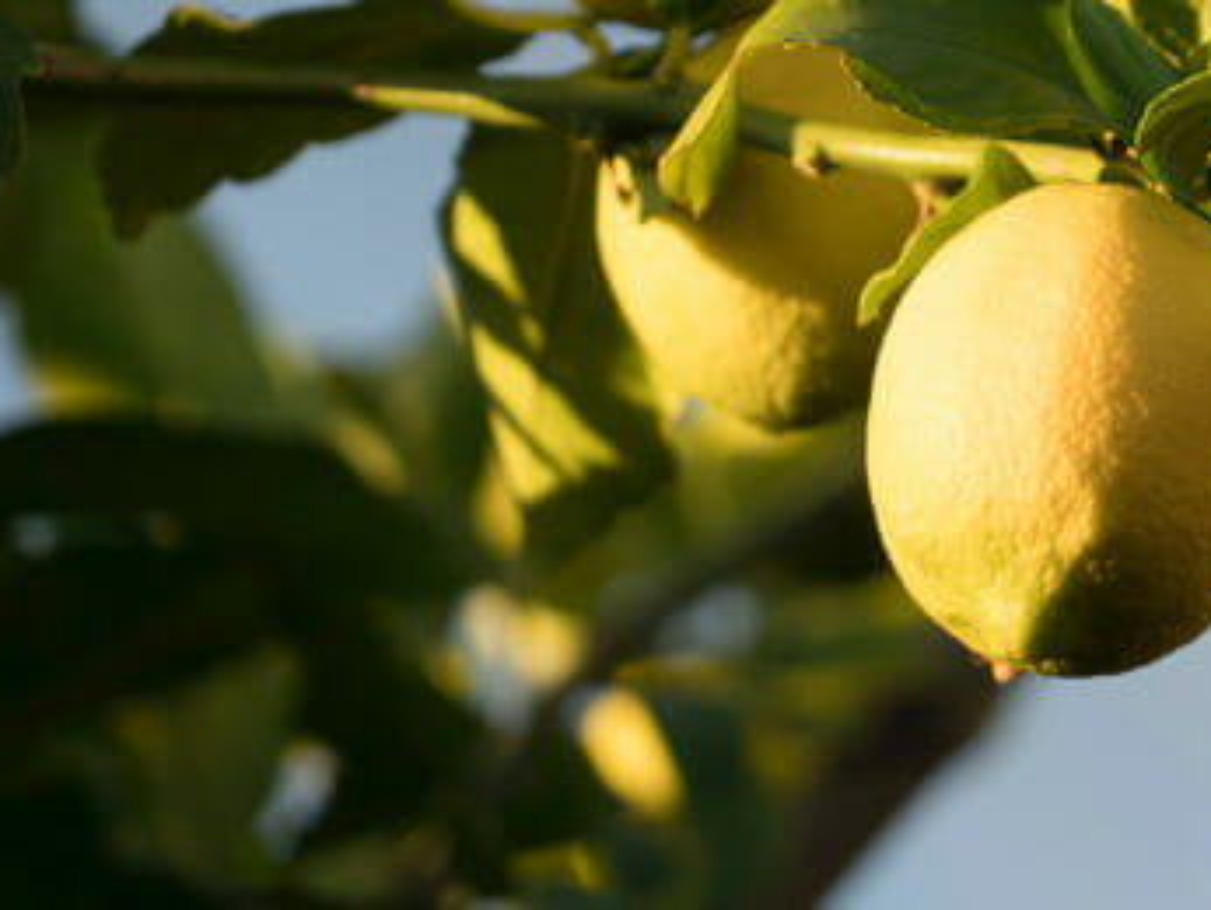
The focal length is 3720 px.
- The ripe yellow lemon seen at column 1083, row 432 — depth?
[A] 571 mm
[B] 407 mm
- [A]
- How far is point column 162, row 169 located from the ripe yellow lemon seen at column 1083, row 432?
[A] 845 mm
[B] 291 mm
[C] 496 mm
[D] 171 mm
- [B]
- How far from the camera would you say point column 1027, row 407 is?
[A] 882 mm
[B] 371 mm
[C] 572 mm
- [C]
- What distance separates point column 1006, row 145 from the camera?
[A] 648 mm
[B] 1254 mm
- [A]
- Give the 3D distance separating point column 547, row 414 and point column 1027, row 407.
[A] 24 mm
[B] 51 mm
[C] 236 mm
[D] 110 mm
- [C]
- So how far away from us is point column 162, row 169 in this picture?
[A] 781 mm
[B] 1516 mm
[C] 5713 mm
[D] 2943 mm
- [A]
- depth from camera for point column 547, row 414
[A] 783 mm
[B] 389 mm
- [A]
